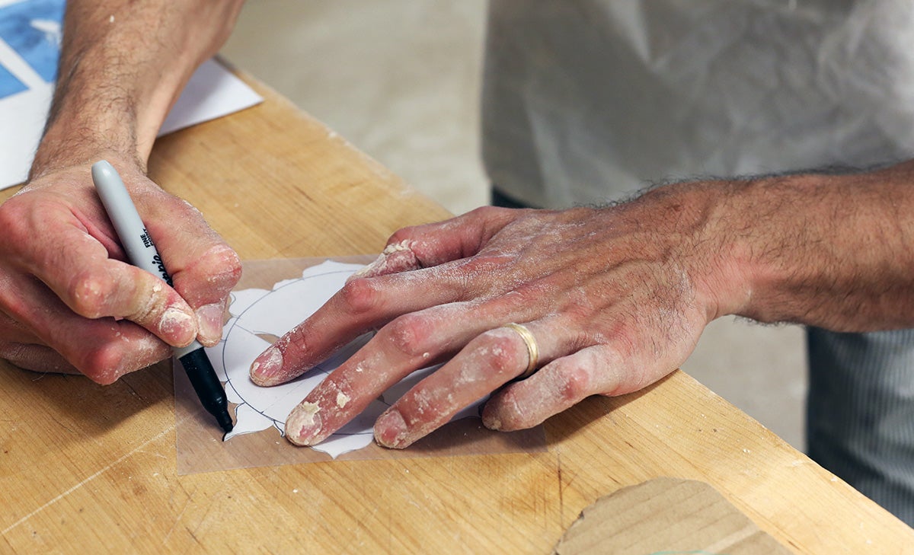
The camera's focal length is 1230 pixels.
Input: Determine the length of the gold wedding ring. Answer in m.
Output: about 0.020 m
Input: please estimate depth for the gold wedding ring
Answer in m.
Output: about 0.492 m
